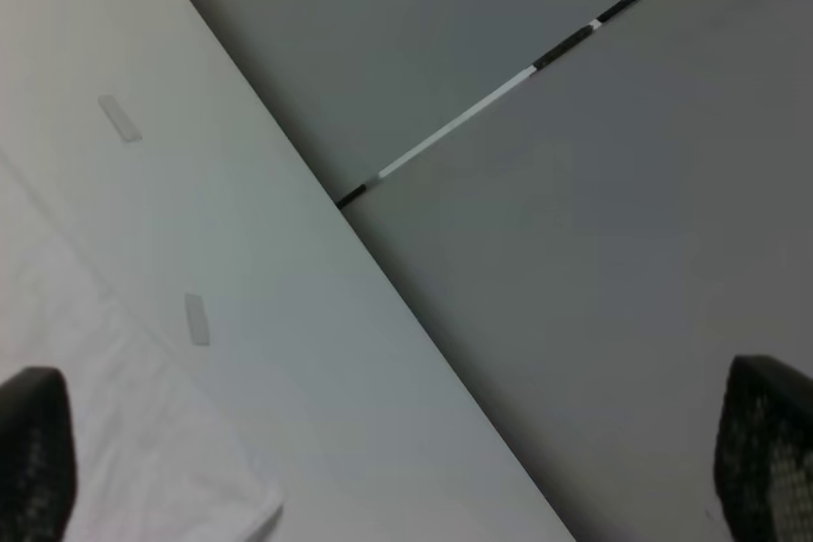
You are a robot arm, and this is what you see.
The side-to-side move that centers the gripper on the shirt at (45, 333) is 15.0 centimeters left.
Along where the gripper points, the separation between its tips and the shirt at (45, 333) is 26.1 centimeters.
